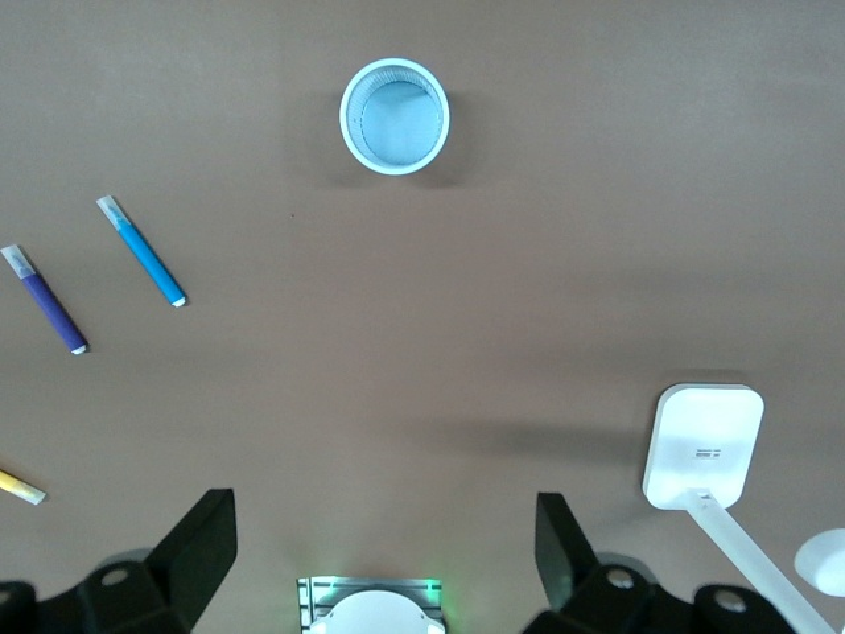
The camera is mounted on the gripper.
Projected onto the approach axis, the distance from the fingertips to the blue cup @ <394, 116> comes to 368 millimetres.
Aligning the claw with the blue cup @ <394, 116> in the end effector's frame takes 17 millimetres left and 218 millimetres up.
